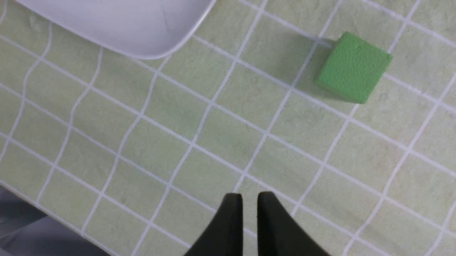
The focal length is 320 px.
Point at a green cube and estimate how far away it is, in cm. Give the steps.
Position in the image: (352, 67)
Edges: (329, 54), (377, 83)
Size in the image = √((377 − 329)² + (83 − 54)²) = 56 px
Physical size ≈ 3.6 cm
Depth = focal length × physical size / size in the image = 320 × 3.6 / 56 = 20.6 cm
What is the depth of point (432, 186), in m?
0.242
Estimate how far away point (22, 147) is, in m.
0.286
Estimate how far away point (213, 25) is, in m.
0.255
